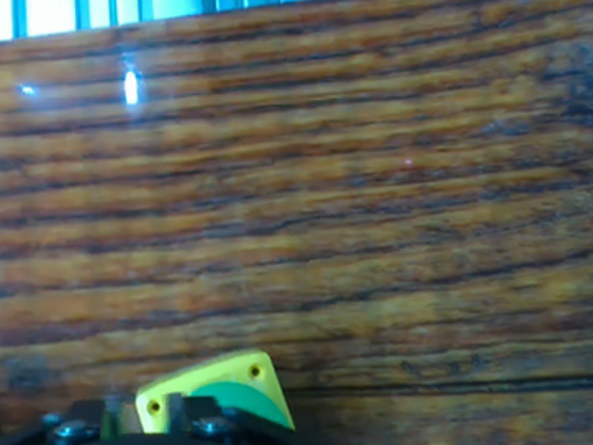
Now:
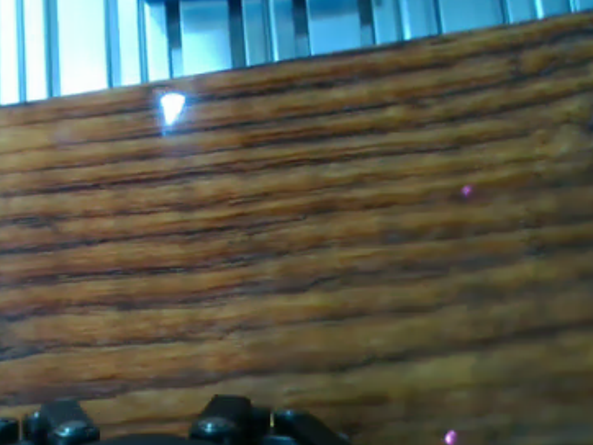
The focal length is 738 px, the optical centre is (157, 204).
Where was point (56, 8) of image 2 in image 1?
out of view
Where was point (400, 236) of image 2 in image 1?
[365, 180]
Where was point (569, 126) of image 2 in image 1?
[525, 77]
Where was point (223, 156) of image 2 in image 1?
[192, 100]
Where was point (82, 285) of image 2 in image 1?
[51, 228]
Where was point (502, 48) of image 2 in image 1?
[464, 0]
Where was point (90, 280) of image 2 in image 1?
[59, 223]
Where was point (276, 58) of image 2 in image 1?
[245, 4]
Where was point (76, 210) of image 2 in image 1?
[44, 153]
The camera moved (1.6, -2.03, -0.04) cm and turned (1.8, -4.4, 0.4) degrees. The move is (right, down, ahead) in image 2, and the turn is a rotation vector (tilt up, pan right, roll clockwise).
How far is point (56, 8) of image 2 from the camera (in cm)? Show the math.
Same point in image 1: out of view, so can't triangulate
Depth ≈ 48.2 cm
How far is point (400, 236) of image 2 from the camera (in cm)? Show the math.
Same point in image 1: (365, 180)
Lens distortion: small
With the camera's turn undone = (365, 180) rotated by (-1.8, 4.4, -0.4) degrees = (427, 201)
Shift in y = 201 − 236 = -35 px
Pixels from centre = 201 − 204 = -3 px
Depth = (focal length × move down − pixels from centre × move ahead) / shift = (738 × (-2.03) − (-3) × (-0.04)) / (-35) = (-1498.14 − 0.12) / (-35) = -1498.26 / (-35) = 42.8 cm
